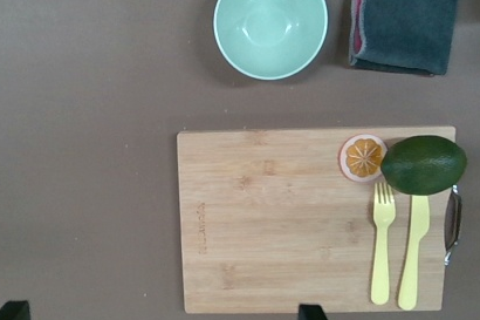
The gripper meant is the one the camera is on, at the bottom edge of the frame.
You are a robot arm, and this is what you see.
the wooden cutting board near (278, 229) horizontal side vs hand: Right
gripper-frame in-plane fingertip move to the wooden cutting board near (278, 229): Right by 11.4 centimetres, down by 8.6 centimetres
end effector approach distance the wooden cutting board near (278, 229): 39.3 centimetres
